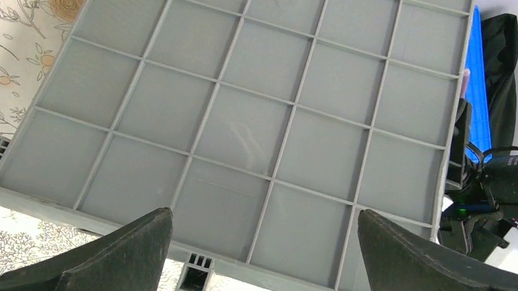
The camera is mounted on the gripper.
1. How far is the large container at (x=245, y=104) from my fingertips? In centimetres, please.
8.5 centimetres
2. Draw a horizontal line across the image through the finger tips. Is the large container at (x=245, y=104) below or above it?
above
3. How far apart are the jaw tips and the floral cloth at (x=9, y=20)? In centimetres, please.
33.0 centimetres
